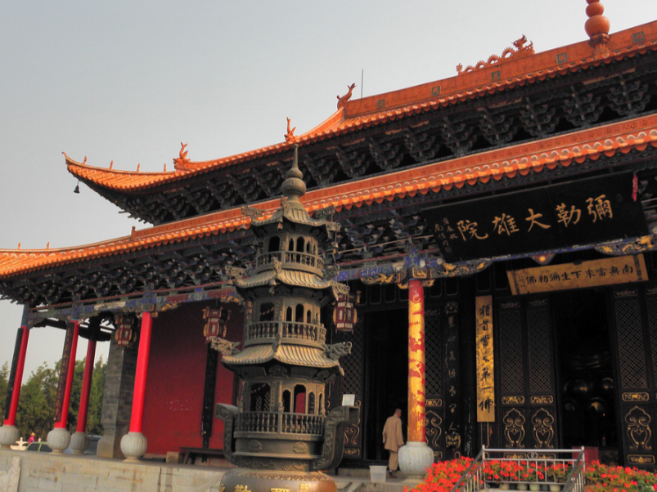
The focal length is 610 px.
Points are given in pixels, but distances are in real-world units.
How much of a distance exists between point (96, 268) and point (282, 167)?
14.7ft

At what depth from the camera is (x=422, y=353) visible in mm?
9221

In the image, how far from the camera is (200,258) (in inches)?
464

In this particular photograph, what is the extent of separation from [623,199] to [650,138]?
87 cm

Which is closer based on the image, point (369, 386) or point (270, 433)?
point (270, 433)

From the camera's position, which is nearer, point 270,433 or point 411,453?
point 270,433

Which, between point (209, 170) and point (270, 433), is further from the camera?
point (209, 170)

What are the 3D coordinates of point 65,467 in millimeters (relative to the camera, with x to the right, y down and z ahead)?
(-5236, 4428, 12169)

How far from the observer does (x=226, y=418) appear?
20.3 ft

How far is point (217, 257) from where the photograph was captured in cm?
1145

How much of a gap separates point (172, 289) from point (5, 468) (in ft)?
17.9

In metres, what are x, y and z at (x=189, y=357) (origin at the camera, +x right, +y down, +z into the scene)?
(-3.27, 2.62, 14.33)

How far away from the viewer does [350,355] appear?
11670 millimetres

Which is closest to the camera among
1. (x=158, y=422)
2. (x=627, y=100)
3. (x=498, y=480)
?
(x=498, y=480)

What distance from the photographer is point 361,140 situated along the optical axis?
12.2 metres

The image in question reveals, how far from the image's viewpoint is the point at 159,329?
1501cm

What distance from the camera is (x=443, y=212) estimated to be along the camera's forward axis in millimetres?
8845

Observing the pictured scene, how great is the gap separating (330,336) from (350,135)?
4.00 m

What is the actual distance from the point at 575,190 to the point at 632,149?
0.83 m

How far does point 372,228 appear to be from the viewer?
983 cm

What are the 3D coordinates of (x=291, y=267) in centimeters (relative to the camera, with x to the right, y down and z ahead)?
(-39, 23, 651)

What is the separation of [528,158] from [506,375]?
3772mm

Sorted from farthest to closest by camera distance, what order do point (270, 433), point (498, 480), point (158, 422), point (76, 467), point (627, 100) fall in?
point (158, 422) → point (76, 467) → point (627, 100) → point (498, 480) → point (270, 433)
